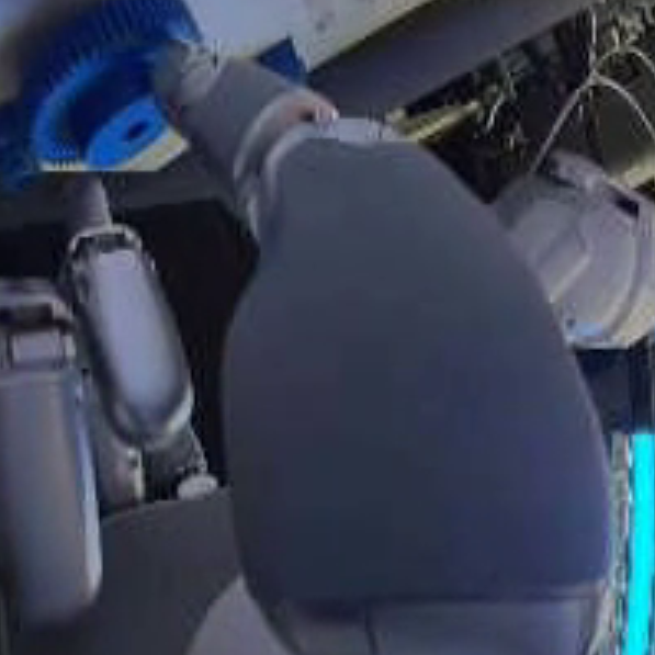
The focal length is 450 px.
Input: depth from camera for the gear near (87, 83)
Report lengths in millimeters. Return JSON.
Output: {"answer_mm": 101}
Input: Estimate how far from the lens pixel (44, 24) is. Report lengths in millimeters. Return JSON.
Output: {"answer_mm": 87}
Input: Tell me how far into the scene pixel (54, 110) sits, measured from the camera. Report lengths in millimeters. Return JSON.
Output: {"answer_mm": 101}
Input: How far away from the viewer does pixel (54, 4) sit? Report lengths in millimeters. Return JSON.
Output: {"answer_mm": 83}
